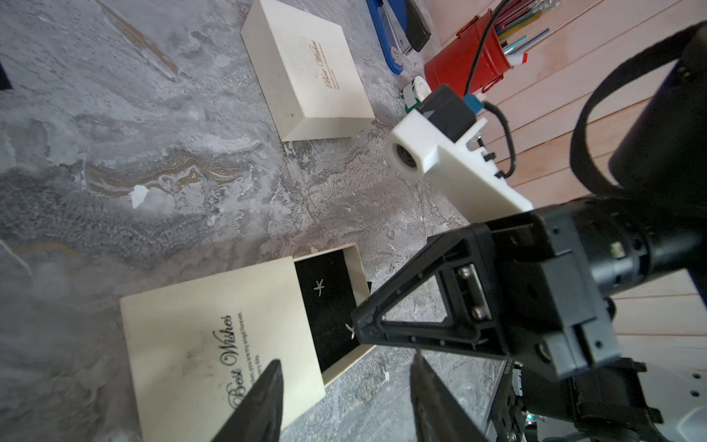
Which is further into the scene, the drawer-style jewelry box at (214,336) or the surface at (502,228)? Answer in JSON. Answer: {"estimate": "surface at (502,228)"}
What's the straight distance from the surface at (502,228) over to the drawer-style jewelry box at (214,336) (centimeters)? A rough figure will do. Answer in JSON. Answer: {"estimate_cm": 15}
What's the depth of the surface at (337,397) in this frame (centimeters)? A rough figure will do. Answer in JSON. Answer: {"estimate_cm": 18}
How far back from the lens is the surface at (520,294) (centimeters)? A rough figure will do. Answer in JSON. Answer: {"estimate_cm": 12}
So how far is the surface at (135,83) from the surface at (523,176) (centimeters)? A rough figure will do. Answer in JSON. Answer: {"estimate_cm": 68}
